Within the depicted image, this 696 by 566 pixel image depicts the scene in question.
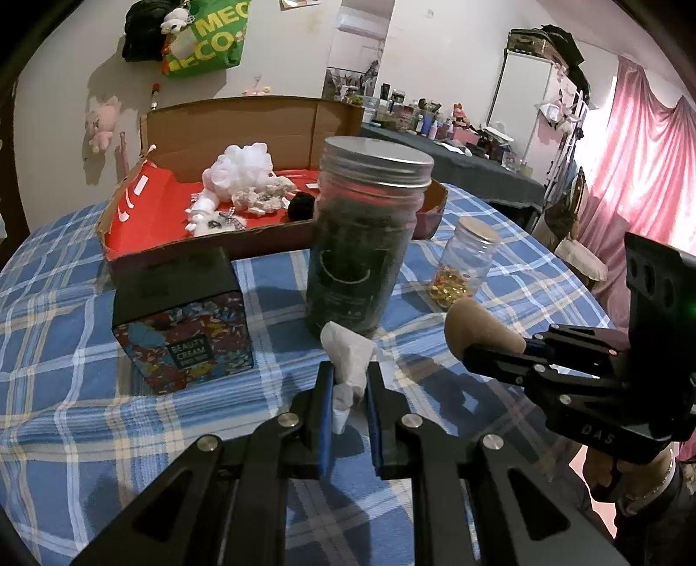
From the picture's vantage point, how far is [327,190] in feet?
0.399

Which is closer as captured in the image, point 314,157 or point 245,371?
point 245,371

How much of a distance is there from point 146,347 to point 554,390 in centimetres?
20.6

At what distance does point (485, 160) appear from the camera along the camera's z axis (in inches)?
45.25

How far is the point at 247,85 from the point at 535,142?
5.887ft

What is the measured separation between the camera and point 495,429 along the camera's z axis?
14.7 cm

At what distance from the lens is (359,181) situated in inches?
4.26

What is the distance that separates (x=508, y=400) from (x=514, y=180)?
1369 mm

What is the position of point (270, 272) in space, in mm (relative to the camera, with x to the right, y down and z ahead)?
(-64, -24, 213)

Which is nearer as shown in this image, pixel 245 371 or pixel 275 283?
pixel 245 371

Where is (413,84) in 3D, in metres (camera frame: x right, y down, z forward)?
(0.384, -1.280, 1.143)

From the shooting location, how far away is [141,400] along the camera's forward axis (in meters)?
0.112

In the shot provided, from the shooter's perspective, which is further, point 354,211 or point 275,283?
point 275,283

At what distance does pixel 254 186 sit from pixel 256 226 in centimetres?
6.1

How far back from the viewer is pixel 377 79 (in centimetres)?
106.9

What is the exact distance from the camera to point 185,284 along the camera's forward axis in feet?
0.360

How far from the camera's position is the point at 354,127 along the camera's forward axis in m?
0.402

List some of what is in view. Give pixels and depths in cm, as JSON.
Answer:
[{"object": "crumpled white tissue", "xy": [348, 353], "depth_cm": 11.7}]
